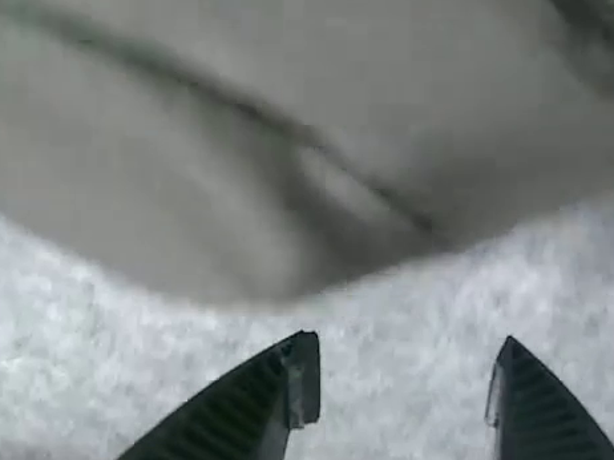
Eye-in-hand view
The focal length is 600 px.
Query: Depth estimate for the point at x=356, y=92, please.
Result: 12.3 cm
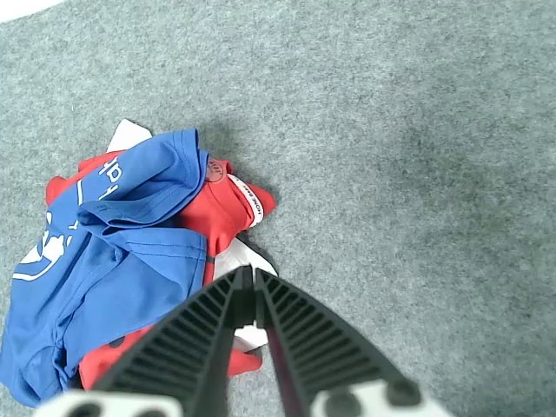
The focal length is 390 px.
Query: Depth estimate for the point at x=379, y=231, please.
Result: 29.9 cm
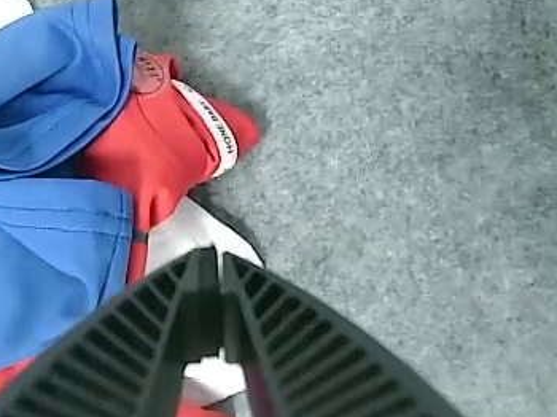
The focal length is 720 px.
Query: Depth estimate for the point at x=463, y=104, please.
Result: 30.2 cm
